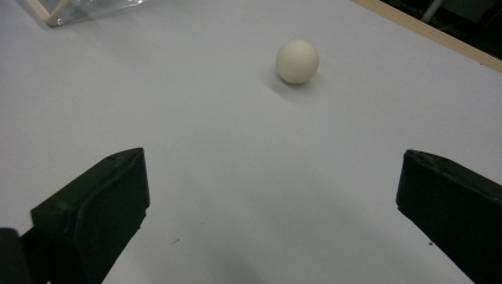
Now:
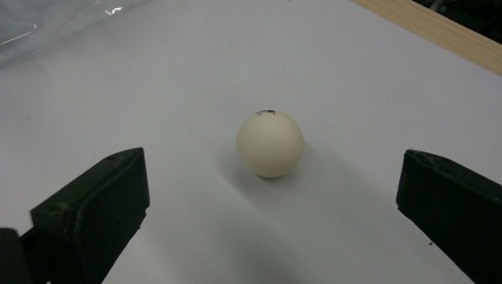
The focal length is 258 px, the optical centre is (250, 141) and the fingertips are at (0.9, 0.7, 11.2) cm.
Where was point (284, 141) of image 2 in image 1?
[308, 57]
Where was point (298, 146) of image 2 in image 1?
[316, 62]
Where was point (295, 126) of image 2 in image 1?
[315, 51]
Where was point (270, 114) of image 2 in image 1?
[300, 41]
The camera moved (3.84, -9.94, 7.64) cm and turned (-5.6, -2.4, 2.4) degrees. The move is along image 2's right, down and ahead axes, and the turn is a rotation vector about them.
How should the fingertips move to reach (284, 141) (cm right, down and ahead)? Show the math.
In image 1: (308, 57)
Lens distortion: small
Without the rotation = (308, 57) rotated by (5.6, 2.4, -2.4) degrees = (318, 24)
Parallax in y = 24 - 141 = -117 px
Pixels from centre = 24 - 141 = -117 px
Depth = (focal length * move down - pixels from centre * move ahead) / parallax = (258 * (-9.94) - (-117) * 7.64) / (-117) = (-2564.52 - (-893.88)) / (-117) = -1670.64 / (-117) = 14.3 cm
Right of the camera = (x - centre x) * depth / focal length = (284 - 250) * 14.3 / 258 = 1.9 cm
Down from the camera = (y - centre y) * depth / focal length = (141 - 141) * 14.3 / 258 = 0.0 cm
From the fingertips = (right, down, depth) - fingertips = (1.9, 0.0, 14.3) - (0.9, 0.7, 11.2) = (1.0, -0.7, 3.1) cm
Is that point where the fingertips would close? no
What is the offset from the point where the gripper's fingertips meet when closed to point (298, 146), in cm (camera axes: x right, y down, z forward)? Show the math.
In image 1: (316, 62)
Lens distortion: small
Without the rotation = (316, 62) rotated by (5.6, 2.4, -2.4) degrees = (326, 29)
Parallax in y = 29 - 146 = -117 px
Pixels from centre = 29 - 141 = -112 px
Depth = (focal length * move down - pixels from centre * move ahead) / parallax = (258 * (-9.94) - (-112) * 7.64) / (-117) = (-2564.52 - (-855.68)) / (-117) = -1708.84 / (-117) = 14.6 cm
Right of the camera = (x - centre x) * depth / focal length = (298 - 250) * 14.6 / 258 = 2.7 cm
Down from the camera = (y - centre y) * depth / focal length = (146 - 141) * 14.6 / 258 = 0.3 cm
From the fingertips = (right, down, depth) - fingertips = (2.7, 0.3, 14.6) - (0.9, 0.7, 11.2) = (1.8, -0.4, 3.4) cm
Is that point where the fingertips would close? no
